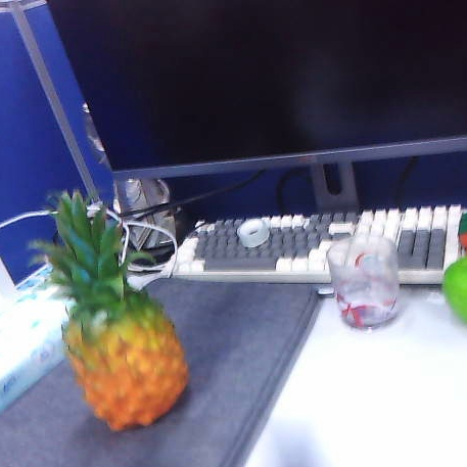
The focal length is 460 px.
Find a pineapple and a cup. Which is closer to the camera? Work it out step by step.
Pineapple: pixel (125, 352), depth ≈ 40.4 cm
Cup: pixel (352, 265), depth ≈ 52.0 cm
Comparison: 40.4 < 52.0
Answer: pineapple
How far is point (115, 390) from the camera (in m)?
0.408
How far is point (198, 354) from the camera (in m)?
0.523
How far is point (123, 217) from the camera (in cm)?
74.8
